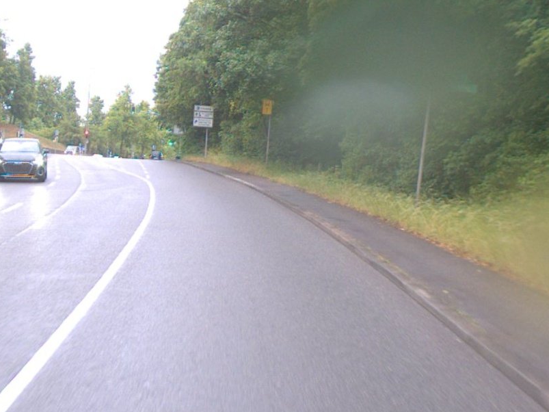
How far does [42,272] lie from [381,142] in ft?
60.5

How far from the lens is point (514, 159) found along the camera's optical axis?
2297 cm

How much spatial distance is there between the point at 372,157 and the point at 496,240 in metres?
18.8

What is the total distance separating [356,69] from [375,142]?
7.06 m

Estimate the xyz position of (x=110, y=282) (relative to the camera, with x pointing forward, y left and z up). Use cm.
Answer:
(1209, 178, -79)

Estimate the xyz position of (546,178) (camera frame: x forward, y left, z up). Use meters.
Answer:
(22.27, -5.50, 0.53)

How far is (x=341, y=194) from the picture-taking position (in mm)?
27795

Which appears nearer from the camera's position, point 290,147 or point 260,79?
point 260,79

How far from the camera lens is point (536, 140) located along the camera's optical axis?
23.6m

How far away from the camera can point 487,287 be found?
11.6 metres

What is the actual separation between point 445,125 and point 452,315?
16.0 m

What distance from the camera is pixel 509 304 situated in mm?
10324

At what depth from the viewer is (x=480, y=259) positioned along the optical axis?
46.9 ft

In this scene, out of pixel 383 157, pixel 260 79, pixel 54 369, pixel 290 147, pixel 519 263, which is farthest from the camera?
pixel 290 147

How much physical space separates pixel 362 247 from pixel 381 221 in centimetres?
535

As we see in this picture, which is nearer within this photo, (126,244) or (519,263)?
(519,263)

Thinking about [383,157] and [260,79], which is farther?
[260,79]

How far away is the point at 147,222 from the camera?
20779 mm

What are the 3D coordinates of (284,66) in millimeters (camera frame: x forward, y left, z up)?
(46790, -448, 5651)

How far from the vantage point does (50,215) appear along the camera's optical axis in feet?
73.9

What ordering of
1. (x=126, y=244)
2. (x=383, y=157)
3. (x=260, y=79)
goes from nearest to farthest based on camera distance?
(x=126, y=244), (x=383, y=157), (x=260, y=79)

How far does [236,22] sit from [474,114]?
25703 mm

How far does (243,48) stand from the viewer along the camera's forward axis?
162 ft
